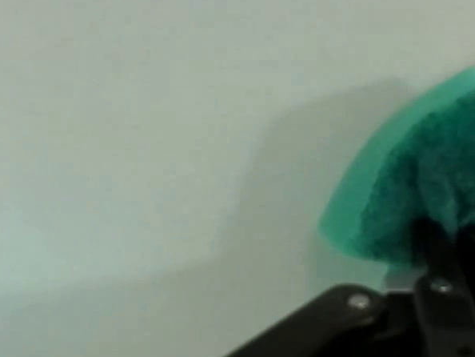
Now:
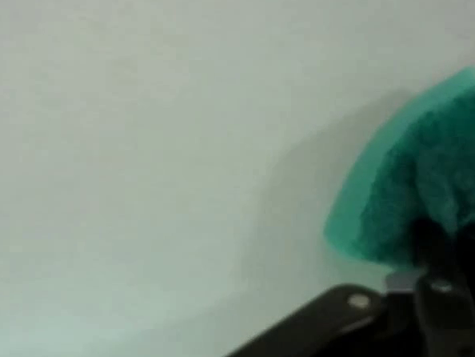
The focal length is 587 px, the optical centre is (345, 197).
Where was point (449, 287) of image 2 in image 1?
on the gripper
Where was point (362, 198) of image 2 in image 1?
moved
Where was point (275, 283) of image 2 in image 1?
out of view
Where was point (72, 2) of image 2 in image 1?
out of view
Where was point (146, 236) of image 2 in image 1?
out of view
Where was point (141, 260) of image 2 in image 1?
out of view
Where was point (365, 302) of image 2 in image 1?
on the gripper
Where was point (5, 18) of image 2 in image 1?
out of view
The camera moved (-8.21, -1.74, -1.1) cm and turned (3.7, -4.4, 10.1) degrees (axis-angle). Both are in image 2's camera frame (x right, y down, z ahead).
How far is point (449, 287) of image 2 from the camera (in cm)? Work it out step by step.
In image 1: it moves with the camera, so can't triangulate
Estimated depth ≈ 12.6 cm
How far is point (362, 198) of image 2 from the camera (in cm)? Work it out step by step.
In image 1: it moved, so can't triangulate
Estimated depth ≈ 17.2 cm
